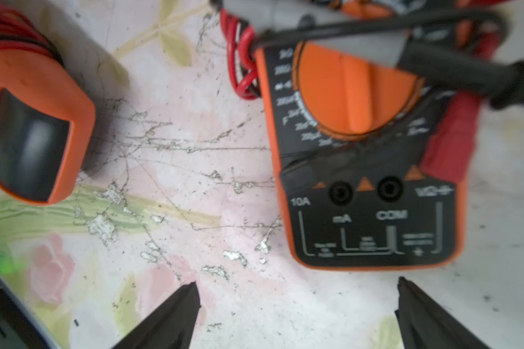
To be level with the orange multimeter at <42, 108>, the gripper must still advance 5.0 centimeters.
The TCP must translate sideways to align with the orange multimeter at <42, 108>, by 13.2 centimeters to the left.
